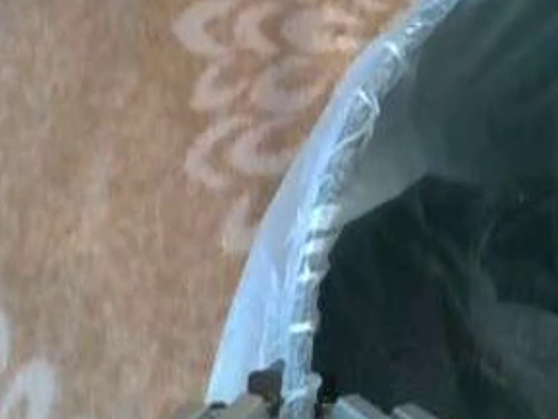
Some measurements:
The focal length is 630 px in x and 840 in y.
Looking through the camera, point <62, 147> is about 49.7 cm away.
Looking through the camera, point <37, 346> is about 44.8 cm away.
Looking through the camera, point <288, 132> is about 49.9 cm away.
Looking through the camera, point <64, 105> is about 50.9 cm away.
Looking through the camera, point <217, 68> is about 51.9 cm away.
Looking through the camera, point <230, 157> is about 49.3 cm away.
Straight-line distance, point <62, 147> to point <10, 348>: 12.4 cm.
